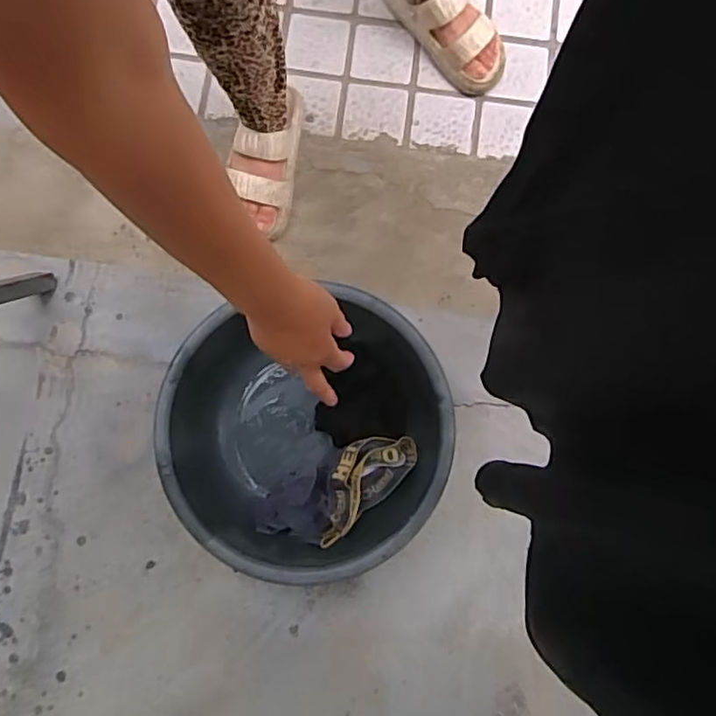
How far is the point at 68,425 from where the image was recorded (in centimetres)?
82.3

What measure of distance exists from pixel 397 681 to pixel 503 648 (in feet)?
0.472

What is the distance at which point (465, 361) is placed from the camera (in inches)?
34.90

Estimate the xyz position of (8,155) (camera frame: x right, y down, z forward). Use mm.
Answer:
(-593, -344, 987)

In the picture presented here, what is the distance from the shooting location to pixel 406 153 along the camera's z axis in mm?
1038

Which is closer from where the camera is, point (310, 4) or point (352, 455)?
point (352, 455)

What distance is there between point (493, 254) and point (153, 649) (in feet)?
2.266

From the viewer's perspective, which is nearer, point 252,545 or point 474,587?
point 252,545

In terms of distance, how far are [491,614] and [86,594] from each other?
1.743 feet

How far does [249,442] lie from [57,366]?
0.293 m

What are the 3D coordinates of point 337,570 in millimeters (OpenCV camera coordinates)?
(-25, 246, 711)

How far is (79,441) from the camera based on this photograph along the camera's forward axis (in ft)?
2.698

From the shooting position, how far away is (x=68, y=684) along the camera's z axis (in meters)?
0.780

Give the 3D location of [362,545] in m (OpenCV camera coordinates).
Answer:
(0.005, 0.222, 0.728)

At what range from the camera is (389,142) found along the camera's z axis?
1.038 meters

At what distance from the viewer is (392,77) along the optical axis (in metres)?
1.056

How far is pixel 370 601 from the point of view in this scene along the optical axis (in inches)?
32.07

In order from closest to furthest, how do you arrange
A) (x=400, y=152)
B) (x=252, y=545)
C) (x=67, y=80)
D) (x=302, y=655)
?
(x=67, y=80), (x=252, y=545), (x=302, y=655), (x=400, y=152)

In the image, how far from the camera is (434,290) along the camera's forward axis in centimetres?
97.9

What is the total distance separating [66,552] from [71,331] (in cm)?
29.8

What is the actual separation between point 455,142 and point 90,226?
2.090ft

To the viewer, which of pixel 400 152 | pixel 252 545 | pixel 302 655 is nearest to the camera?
pixel 252 545

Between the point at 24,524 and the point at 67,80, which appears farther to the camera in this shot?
the point at 24,524
